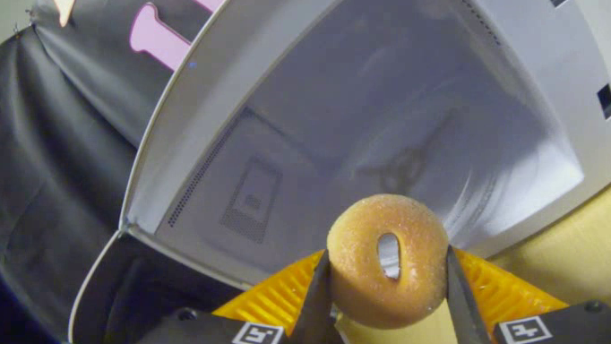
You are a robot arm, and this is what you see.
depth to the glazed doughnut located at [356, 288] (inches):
5
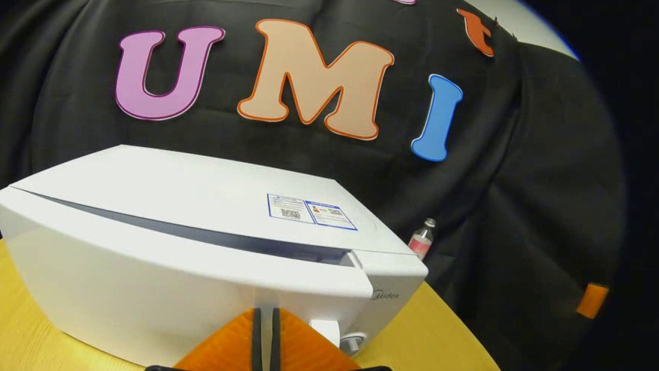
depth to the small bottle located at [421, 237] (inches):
22
